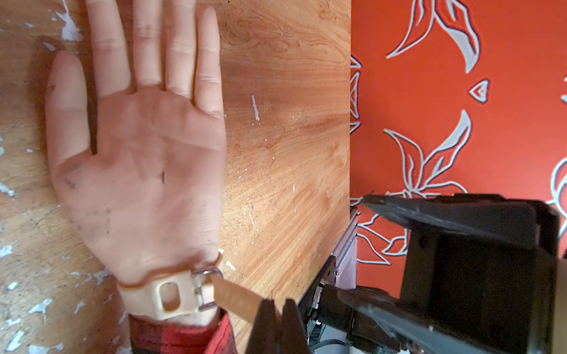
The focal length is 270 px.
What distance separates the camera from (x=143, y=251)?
14.4 centimetres

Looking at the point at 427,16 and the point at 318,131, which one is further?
the point at 427,16

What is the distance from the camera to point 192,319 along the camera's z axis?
15.4cm

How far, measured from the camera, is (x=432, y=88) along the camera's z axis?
59.5 centimetres

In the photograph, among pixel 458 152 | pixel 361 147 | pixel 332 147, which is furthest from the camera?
pixel 361 147

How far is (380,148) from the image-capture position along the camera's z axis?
67.9cm

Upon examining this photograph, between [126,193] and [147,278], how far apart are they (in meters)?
0.047

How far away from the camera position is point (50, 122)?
127 mm

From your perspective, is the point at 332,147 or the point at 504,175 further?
the point at 504,175

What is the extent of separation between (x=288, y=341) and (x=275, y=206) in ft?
0.895

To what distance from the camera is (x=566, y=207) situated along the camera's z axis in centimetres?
54.9

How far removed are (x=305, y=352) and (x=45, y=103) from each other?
0.526 ft

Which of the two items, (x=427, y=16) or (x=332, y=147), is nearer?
(x=332, y=147)

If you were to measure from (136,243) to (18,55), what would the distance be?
3.99 inches

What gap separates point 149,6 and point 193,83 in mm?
45

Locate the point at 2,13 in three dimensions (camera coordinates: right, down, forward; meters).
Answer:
(-0.127, -0.069, 0.113)

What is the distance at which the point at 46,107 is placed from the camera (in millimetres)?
127

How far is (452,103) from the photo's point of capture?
1.922 ft

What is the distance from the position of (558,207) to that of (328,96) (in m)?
0.518

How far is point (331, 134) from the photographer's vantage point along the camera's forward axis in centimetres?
51.5

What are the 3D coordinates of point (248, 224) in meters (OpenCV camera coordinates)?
(-0.039, 0.049, 0.299)

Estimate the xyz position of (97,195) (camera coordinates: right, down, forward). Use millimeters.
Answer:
(-92, 8, 131)

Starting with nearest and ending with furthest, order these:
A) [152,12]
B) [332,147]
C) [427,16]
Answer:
1. [152,12]
2. [332,147]
3. [427,16]
